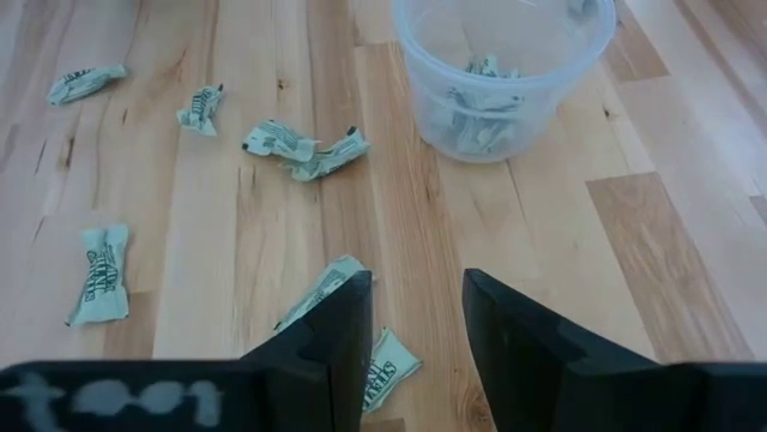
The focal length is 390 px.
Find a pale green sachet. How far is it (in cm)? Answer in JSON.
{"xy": [102, 305], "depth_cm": 21.6}
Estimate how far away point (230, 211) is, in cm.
24.5
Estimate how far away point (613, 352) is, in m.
0.062
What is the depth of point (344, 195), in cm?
24.6
